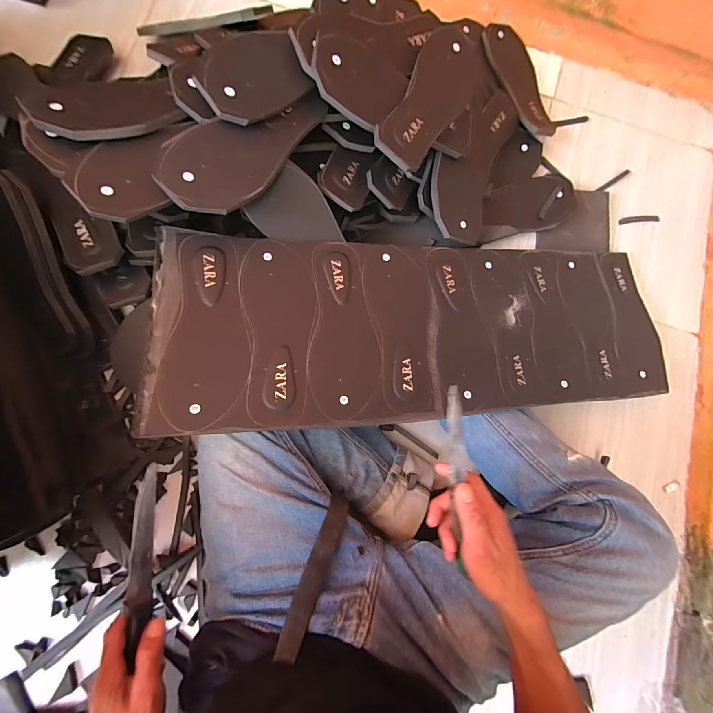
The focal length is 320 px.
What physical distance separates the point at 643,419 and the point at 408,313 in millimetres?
483

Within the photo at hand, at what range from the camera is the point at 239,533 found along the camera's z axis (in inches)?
14.97

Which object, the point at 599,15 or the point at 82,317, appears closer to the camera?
the point at 82,317

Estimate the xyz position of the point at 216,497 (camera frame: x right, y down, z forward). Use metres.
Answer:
(-0.171, 0.172, 0.389)

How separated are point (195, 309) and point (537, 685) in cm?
51.4

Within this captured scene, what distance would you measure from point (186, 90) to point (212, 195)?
147mm

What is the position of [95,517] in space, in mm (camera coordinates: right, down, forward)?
(-385, 238, 471)

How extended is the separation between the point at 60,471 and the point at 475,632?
1.838ft

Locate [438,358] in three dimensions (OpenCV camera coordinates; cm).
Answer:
(11.7, 0.3, 45.6)

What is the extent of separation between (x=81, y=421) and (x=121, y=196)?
341 millimetres

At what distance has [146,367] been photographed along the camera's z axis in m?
0.360

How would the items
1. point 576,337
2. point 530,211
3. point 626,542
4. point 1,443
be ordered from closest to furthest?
point 626,542 → point 1,443 → point 576,337 → point 530,211

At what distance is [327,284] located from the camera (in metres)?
0.448

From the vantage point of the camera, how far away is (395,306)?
1.522ft

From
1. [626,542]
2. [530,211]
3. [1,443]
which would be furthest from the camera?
[530,211]

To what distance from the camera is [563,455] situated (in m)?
0.417

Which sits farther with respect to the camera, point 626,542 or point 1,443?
point 1,443

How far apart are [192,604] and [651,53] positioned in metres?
1.299

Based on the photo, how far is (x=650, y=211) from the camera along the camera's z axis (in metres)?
0.640

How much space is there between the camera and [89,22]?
574mm

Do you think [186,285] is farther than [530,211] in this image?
No

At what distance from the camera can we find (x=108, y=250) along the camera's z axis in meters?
0.444

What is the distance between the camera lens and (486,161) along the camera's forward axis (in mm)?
560
